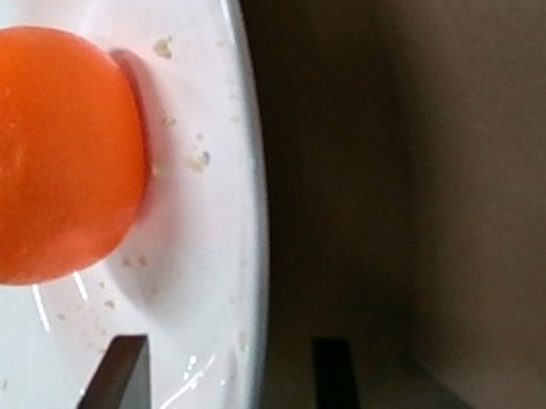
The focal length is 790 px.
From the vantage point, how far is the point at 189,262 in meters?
0.223

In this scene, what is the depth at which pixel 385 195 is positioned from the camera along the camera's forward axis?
162 mm

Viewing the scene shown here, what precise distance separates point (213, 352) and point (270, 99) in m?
0.066

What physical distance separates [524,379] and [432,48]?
61 mm

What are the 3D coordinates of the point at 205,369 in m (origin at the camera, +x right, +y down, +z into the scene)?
(-0.017, 0.041, 0.207)

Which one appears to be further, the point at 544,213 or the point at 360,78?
the point at 360,78

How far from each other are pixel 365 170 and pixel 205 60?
58 mm

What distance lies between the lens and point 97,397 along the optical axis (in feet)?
0.459

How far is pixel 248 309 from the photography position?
0.455ft

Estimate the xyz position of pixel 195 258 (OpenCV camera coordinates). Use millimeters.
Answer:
(-21, 14, 221)

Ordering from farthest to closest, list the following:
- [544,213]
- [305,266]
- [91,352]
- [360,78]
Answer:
[91,352] → [305,266] → [360,78] → [544,213]

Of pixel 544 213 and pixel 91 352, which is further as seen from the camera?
pixel 91 352

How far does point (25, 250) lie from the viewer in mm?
215

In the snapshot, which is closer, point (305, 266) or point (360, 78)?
point (360, 78)

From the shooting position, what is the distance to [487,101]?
13.7 centimetres

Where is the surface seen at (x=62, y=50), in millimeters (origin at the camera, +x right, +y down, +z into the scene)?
(-59, -43, 218)

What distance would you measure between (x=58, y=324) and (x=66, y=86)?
0.354ft

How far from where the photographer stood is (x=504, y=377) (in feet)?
0.471

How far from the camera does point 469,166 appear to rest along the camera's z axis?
143 millimetres

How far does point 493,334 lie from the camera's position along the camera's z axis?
0.144 meters

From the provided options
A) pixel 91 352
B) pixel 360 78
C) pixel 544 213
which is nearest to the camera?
pixel 544 213

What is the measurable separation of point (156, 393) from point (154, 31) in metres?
0.103
